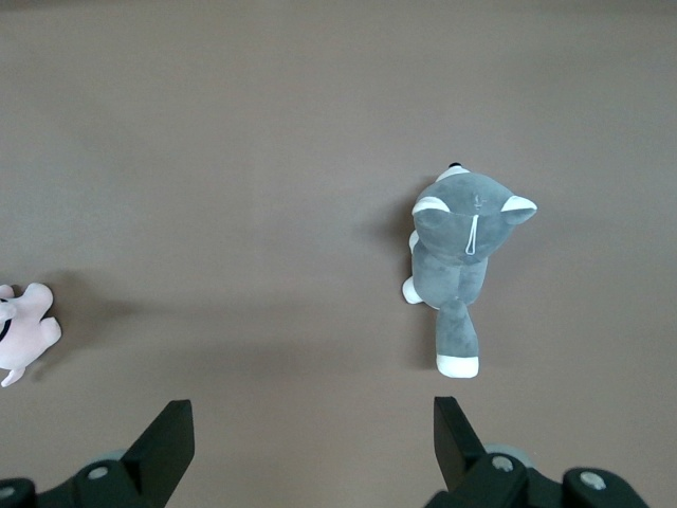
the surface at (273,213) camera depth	24.2 inches.
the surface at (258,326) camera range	24.5 inches.
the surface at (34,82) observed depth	23.8 inches.
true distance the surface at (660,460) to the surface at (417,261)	19.9 inches.
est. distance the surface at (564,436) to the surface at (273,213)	22.3 inches.
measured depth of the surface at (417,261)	22.2 inches.
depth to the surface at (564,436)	24.9 inches.
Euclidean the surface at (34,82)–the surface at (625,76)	34.9 inches.
